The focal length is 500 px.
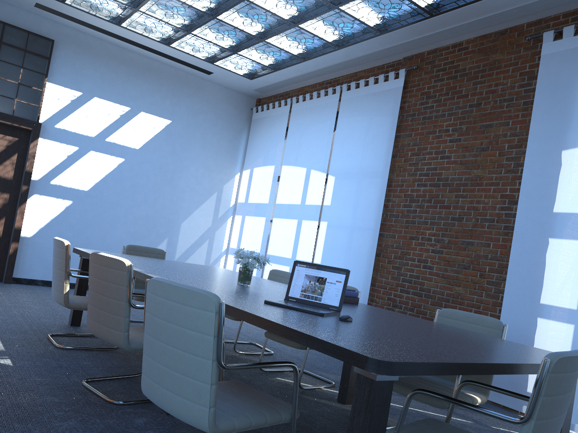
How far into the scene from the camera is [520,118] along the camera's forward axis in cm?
524

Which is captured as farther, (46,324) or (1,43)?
(1,43)

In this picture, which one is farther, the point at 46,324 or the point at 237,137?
the point at 237,137

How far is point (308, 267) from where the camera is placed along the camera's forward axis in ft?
10.5

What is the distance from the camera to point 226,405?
225 cm

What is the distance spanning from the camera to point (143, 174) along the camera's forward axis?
8.52 meters

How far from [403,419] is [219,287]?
5.60 ft

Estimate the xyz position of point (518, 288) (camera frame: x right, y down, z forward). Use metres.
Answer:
(2.24, 0.51, 4.89)

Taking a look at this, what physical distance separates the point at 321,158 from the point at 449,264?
112 inches

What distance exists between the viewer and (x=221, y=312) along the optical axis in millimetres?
1944

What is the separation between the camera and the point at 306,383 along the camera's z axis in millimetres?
4505

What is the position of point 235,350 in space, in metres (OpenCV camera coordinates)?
(-0.56, 1.19, 5.22)

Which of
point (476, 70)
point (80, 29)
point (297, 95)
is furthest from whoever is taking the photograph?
point (297, 95)

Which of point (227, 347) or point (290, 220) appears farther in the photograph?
point (290, 220)

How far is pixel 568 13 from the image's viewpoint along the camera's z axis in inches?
197

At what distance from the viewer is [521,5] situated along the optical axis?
504cm

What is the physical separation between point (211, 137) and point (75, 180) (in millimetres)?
2522

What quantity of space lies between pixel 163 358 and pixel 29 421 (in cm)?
112

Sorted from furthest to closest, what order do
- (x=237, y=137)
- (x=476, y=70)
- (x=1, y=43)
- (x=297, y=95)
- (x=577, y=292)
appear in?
(x=237, y=137)
(x=297, y=95)
(x=1, y=43)
(x=476, y=70)
(x=577, y=292)

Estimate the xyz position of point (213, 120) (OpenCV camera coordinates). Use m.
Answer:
(-1.39, -2.13, 9.22)

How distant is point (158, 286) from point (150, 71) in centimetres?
720

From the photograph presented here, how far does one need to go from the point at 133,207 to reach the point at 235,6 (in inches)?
151

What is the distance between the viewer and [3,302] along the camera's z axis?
588 centimetres
